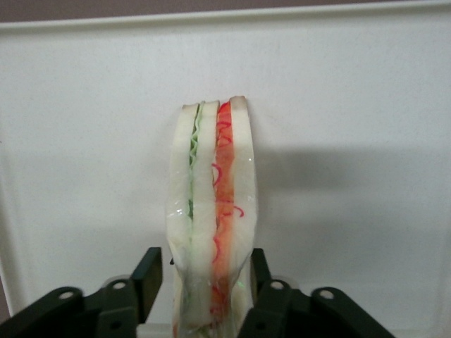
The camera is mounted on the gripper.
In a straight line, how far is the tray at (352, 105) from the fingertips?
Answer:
I estimate 144 millimetres.
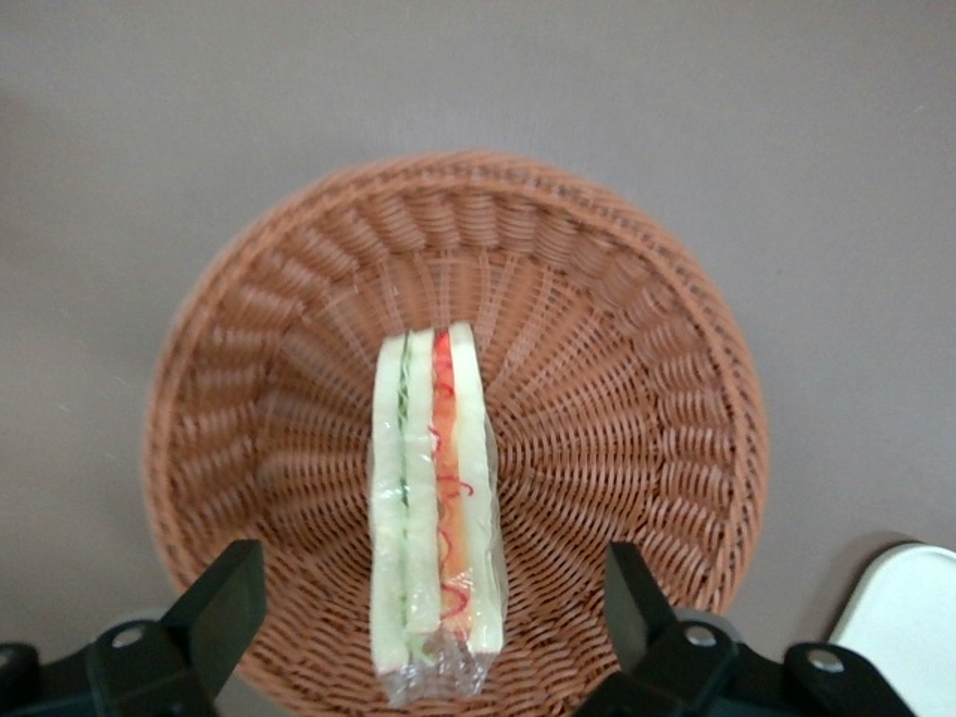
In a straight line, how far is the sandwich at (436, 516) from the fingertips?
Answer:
I estimate 64 millimetres.
